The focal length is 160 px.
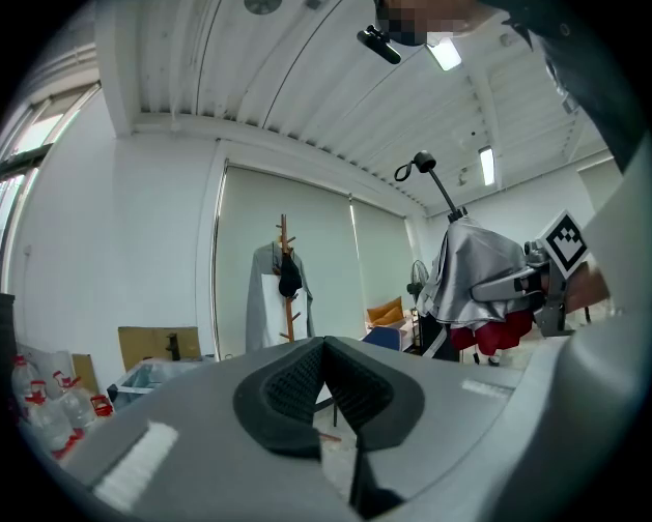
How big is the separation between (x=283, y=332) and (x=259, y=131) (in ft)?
6.339

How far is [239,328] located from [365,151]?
2482mm

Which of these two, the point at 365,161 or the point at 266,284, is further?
the point at 365,161

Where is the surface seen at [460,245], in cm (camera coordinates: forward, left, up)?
(18.6, -19.6, 2.2)

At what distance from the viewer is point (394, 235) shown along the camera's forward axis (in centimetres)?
281.6

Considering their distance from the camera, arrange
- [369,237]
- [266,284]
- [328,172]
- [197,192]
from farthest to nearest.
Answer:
[369,237], [328,172], [197,192], [266,284]

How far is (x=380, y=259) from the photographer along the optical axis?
7.906 ft

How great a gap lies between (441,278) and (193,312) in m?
1.274

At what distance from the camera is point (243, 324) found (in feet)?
3.759

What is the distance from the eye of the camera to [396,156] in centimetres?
189.5

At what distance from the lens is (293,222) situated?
65.14 inches

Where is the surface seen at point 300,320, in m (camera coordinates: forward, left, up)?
(1.002, 0.173, -0.401)

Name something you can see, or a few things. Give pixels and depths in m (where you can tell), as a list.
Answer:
- coat rack (289,318): 0.891 m
- umbrella (473,272)

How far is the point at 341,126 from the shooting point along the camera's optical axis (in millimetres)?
1431

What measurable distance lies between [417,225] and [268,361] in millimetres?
3825

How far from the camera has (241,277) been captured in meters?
1.225

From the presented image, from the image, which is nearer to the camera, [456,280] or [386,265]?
[456,280]

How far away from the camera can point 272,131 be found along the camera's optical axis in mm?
1386
